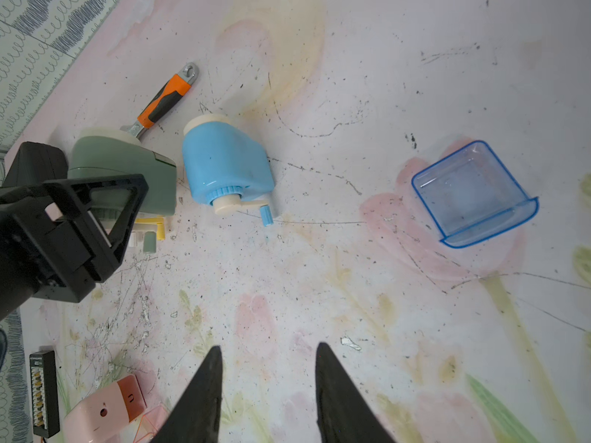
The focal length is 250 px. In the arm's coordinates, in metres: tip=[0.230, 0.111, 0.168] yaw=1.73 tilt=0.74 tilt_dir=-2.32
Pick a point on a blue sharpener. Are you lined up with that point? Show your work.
Blue sharpener: at (221, 165)
Where the gripper would land if lowered vertically: (349, 292)
Error right in the image: about -0.085 m
Error up in the image: about 0.102 m
Image right, in the arm's axes = (cos(yaw), sin(yaw)) = (cos(1.73), sin(1.73)) = (-0.159, 0.987)
Image up, in the arm's axes = (-sin(yaw), cos(yaw)) = (-0.987, -0.159)
Move = error right * image right + error up * image up = -0.085 * (-0.159, 0.987) + 0.102 * (-0.987, -0.159) = (-0.087, -0.100) m
Target = tip + move = (0.230, 0.111) + (-0.087, -0.100) = (0.143, 0.011) m
Length of the move = sqrt((-0.087)^2 + (-0.100)^2) = 0.133 m
Lined up (within 0.02 m)? 0.133 >= 0.02, so no
